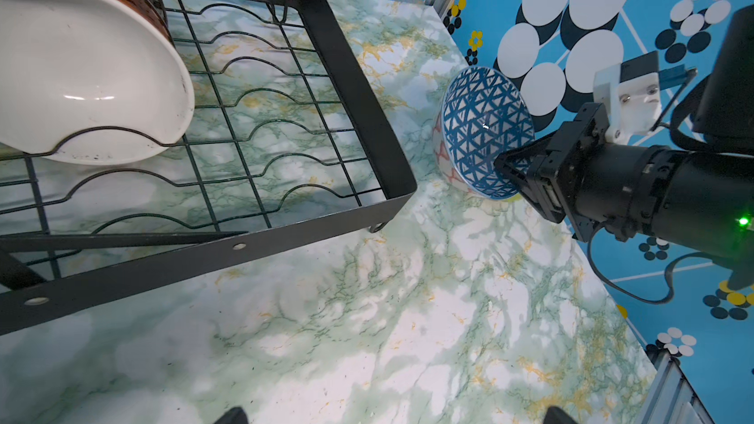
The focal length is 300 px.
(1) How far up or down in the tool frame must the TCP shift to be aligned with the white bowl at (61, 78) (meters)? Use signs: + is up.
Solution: 0.09
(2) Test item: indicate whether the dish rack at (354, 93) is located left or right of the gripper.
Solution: left
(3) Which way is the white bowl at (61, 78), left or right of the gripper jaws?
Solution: left
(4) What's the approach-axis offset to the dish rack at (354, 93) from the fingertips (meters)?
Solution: 0.29
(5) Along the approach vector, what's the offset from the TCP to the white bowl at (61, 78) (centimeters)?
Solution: 17
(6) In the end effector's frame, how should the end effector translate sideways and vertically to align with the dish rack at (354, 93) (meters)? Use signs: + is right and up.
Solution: -0.04, 0.09
